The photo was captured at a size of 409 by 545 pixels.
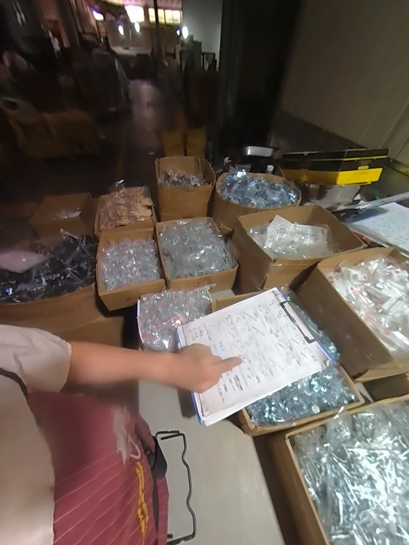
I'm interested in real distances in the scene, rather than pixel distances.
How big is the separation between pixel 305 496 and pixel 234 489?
0.156 metres

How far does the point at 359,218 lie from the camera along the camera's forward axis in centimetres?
70.3

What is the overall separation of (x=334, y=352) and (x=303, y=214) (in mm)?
495

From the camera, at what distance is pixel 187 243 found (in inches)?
27.98

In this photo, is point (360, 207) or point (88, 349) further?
point (360, 207)

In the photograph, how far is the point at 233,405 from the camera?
390 mm

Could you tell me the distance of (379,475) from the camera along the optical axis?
32.5 centimetres

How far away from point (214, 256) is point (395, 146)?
0.801 metres

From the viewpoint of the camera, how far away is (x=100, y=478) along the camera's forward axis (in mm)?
207

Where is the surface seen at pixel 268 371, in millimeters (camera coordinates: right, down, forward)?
(136, 212, 415)

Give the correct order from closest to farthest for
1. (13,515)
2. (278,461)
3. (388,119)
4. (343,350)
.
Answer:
(13,515)
(278,461)
(343,350)
(388,119)

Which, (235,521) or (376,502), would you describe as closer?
(376,502)

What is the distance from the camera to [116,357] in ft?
1.309

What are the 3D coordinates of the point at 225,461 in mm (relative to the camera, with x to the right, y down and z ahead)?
(47, 423, 433)

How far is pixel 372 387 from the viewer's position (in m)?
0.531

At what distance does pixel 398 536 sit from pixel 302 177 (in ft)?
3.219

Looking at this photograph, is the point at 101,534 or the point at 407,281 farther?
the point at 407,281

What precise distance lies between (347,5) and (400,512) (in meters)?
1.661

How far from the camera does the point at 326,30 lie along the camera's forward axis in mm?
965

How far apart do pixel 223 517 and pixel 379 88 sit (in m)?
1.442

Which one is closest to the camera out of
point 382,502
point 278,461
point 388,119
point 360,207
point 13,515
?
point 13,515

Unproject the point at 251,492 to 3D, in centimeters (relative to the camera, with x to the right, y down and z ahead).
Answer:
(9.7, 45.8, 40.4)

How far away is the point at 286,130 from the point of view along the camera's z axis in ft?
3.929
